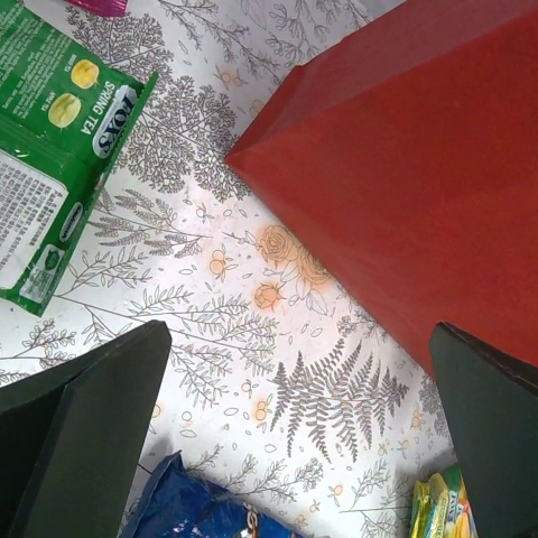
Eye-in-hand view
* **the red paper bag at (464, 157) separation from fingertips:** 11 cm.
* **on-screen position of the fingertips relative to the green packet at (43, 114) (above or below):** Below.
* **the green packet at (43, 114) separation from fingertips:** 16 cm.
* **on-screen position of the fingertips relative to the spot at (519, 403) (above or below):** Above.
